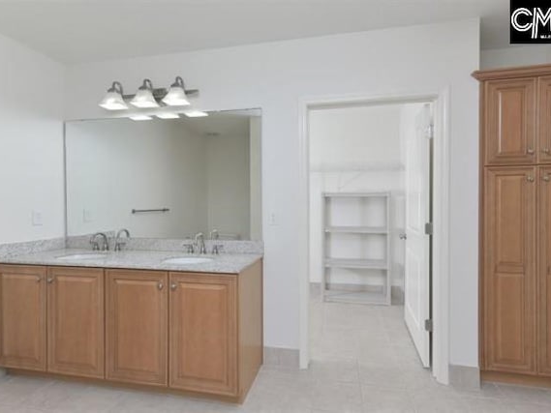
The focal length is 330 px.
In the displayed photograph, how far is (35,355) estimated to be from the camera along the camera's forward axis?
7.39 ft

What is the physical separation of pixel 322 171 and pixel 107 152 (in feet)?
8.59

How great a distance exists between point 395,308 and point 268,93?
2.85 metres

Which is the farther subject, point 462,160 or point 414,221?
point 414,221

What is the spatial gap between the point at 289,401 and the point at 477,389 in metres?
1.23

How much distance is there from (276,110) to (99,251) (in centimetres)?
182

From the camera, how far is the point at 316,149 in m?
4.48

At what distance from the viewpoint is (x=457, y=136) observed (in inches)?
84.4

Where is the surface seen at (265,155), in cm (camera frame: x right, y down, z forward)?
(-7, -39, 247)

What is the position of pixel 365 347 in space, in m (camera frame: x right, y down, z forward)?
(0.77, 1.20, 2.77)

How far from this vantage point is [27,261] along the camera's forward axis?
2248 millimetres

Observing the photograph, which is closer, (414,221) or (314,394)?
(314,394)

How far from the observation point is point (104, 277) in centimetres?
212

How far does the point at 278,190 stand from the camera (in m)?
2.44

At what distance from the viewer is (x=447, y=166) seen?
215 centimetres

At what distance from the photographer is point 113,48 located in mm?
2550

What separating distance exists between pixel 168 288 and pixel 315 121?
3189 millimetres

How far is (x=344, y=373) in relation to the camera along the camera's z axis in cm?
235

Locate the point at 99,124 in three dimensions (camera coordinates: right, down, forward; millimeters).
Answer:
(-1495, -699, 2820)

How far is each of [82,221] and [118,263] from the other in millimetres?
1003
